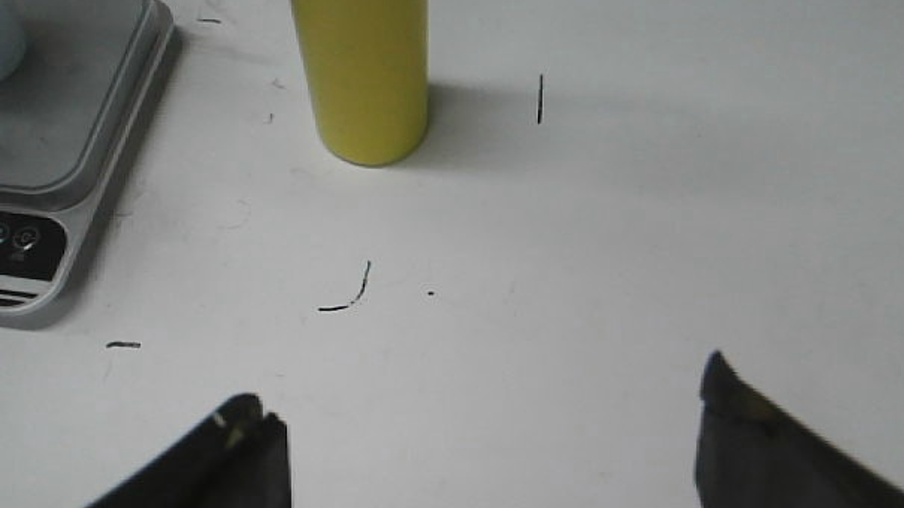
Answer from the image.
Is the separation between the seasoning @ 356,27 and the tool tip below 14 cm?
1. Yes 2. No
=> 2
